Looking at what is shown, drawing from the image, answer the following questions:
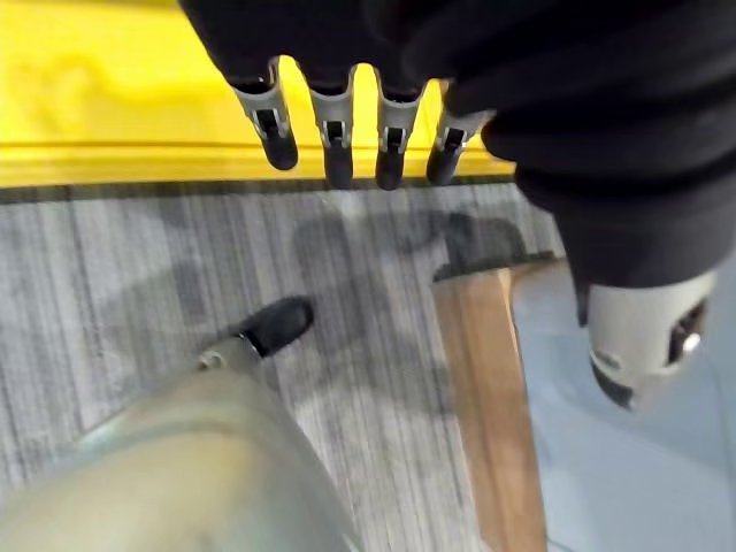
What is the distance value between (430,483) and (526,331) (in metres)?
0.35

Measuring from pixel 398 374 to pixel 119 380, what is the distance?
427mm

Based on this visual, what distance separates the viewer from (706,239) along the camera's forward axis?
7.2cm

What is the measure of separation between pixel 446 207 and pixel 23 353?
0.70 meters

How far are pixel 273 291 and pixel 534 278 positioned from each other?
39.2cm

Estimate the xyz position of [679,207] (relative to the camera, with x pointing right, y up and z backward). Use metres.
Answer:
(0.054, 0.016, -0.065)

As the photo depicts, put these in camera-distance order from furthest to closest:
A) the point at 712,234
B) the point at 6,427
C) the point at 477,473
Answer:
the point at 477,473 > the point at 6,427 > the point at 712,234

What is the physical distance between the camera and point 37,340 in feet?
1.57

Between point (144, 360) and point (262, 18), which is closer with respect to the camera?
point (262, 18)

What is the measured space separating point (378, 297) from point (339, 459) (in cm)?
28.1

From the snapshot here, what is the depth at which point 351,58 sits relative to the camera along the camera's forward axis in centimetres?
8.1

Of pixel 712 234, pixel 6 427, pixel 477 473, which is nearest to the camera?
pixel 712 234

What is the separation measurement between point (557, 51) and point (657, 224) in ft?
0.12

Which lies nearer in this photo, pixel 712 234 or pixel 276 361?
pixel 712 234

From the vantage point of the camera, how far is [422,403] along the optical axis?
66.3 centimetres

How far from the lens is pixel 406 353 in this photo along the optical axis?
25.91 inches

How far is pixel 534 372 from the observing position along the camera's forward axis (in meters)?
0.50

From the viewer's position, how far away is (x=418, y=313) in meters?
0.67

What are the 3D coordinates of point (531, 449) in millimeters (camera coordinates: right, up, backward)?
(228, -225, -530)

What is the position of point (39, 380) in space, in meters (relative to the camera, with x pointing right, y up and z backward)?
(-0.449, -0.112, -0.475)

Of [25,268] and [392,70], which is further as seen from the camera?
[25,268]

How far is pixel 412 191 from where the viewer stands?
0.69 metres

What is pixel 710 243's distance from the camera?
73 millimetres
